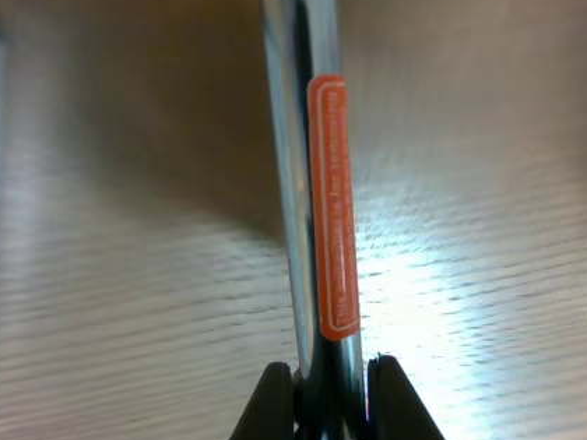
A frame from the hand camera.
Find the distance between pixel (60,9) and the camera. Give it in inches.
Somewhere near 4.3 inches.
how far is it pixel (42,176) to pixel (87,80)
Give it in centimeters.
Around 2.8 centimeters, point to point.
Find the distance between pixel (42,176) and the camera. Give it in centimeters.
Around 12.3 centimeters.
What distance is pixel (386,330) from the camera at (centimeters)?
Somewhere near 14.4 centimeters.
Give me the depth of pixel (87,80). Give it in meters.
Pixel (87,80) sits about 0.114 meters away.
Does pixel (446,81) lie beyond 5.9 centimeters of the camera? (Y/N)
Y
